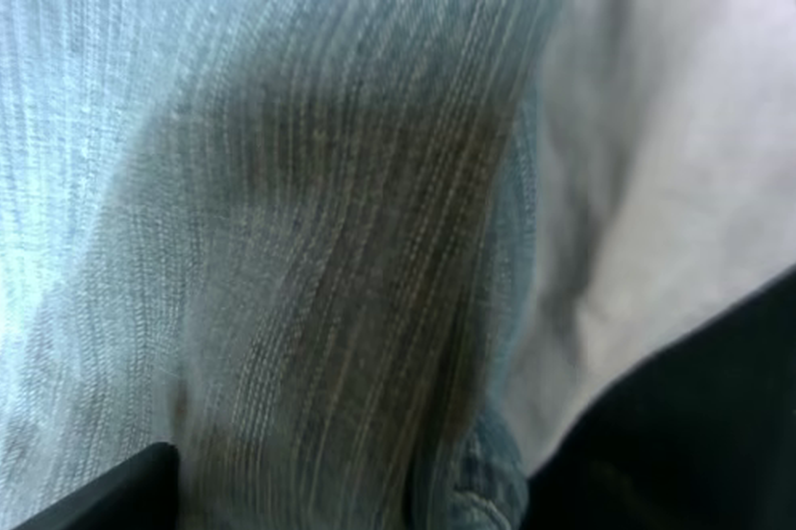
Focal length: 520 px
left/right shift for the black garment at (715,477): right: 63 millimetres
